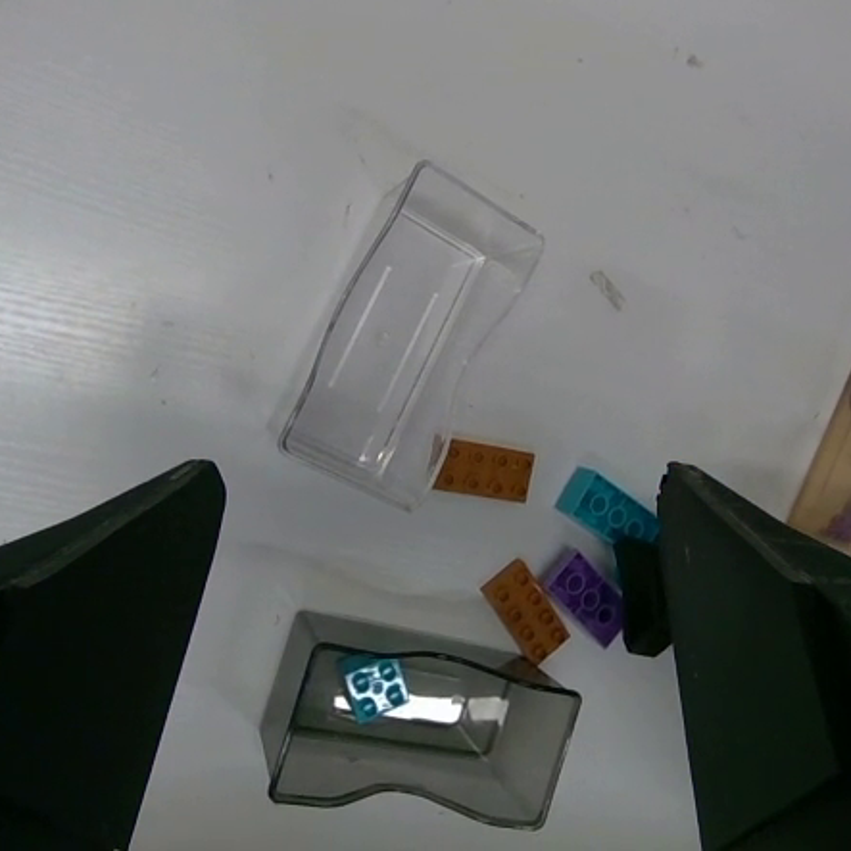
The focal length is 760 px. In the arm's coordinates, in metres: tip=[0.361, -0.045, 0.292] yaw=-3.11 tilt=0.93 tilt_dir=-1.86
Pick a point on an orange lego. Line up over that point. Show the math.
Orange lego: at (513, 592)
Going straight down, the gripper lands at: (241, 419)
Gap right in the picture ~ 0.163 m
Gap up in the picture ~ -0.108 m
Picture right, in the arm's axes = (cos(yaw), sin(yaw)) = (cos(-3.11), sin(-3.11)) = (-1.000, -0.032)
Picture up, in the arm's axes = (-sin(yaw), cos(yaw)) = (0.032, -1.000)
Move = gap right * picture right + gap up * picture up = 0.163 * (-1.000, -0.032) + (-0.108) * (0.032, -1.000) = (-0.166, 0.103) m
New position = tip + move = (0.361, -0.045) + (-0.166, 0.103) = (0.195, 0.058) m
Distance to move = sqrt((-0.166)**2 + 0.103**2) = 0.195 m
Lined up to begin with (within 0.02 m)? 0.195 >= 0.02, so no
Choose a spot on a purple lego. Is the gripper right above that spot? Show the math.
Purple lego: at (577, 586)
Going straight down, the gripper lands at: (241, 419)
Gap right in the picture ~ 0.201 m
Gap up in the picture ~ -0.105 m
Picture right, in the arm's axes = (cos(yaw), sin(yaw)) = (cos(-3.11), sin(-3.11)) = (-1.000, -0.032)
Picture up, in the arm's axes = (-sin(yaw), cos(yaw)) = (0.032, -1.000)
Move = gap right * picture right + gap up * picture up = 0.201 * (-1.000, -0.032) + (-0.105) * (0.032, -1.000) = (-0.204, 0.099) m
New position = tip + move = (0.361, -0.045) + (-0.204, 0.099) = (0.157, 0.054) m
Distance to move = sqrt((-0.204)**2 + 0.099**2) = 0.227 m
Lined up (within 0.02 m)? 0.227 >= 0.02, so no
